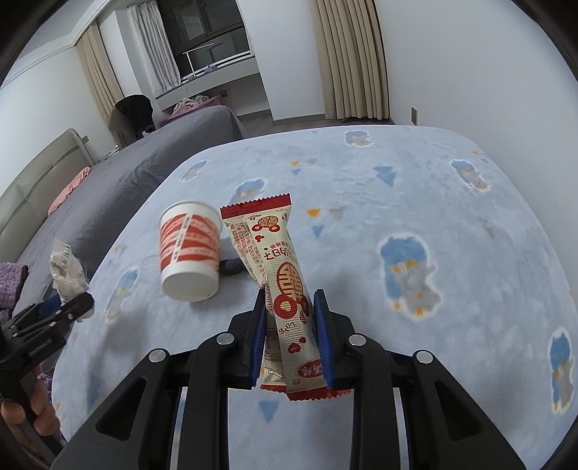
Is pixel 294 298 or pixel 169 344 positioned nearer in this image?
pixel 294 298

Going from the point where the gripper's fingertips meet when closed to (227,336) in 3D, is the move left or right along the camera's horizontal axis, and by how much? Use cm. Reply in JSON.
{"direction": "left", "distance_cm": 2.5}

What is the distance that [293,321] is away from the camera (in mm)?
105

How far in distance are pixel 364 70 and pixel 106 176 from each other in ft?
5.94

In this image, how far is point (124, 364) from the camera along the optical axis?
0.16 meters

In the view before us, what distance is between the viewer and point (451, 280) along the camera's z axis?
156 mm

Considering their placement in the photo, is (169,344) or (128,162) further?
(128,162)

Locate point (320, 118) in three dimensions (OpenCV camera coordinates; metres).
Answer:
(0.271, -1.152, 1.751)

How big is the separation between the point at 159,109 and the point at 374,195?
2973 mm

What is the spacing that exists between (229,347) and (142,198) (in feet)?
2.50

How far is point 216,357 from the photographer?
0.07 meters

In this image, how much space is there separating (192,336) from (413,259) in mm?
213

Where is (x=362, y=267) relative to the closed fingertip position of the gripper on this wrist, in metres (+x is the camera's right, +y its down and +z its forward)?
(0.063, -0.018, 0.059)

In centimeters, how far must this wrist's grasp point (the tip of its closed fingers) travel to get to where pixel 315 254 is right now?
9.0

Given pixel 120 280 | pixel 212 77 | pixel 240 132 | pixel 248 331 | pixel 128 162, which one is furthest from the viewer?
pixel 212 77

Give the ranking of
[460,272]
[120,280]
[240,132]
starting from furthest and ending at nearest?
[240,132]
[120,280]
[460,272]

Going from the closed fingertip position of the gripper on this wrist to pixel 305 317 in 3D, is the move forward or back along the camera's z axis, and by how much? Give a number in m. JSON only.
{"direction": "back", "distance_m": 0.024}

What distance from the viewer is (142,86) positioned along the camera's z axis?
5.498 ft

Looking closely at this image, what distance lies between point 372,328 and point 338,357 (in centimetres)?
9.6

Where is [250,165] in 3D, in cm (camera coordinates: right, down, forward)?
(-7.2, -14.7, 37.7)

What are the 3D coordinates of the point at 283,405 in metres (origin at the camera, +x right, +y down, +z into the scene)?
(-0.005, 0.110, 0.126)

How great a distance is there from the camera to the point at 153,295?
0.22 metres

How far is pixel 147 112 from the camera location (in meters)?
1.55

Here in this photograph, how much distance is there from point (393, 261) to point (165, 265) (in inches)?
7.93

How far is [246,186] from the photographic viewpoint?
32.6cm

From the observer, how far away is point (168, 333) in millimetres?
182

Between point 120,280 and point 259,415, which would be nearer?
point 259,415
